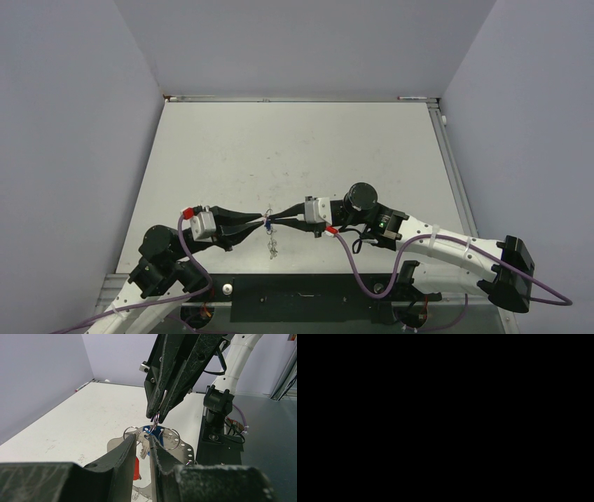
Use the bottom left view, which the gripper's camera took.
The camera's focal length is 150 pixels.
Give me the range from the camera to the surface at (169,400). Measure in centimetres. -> 15
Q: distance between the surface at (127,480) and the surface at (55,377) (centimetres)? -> 88
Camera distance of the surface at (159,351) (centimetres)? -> 18
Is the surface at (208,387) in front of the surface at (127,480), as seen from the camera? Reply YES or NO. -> NO
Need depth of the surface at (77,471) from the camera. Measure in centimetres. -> 4
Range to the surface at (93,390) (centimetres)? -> 88
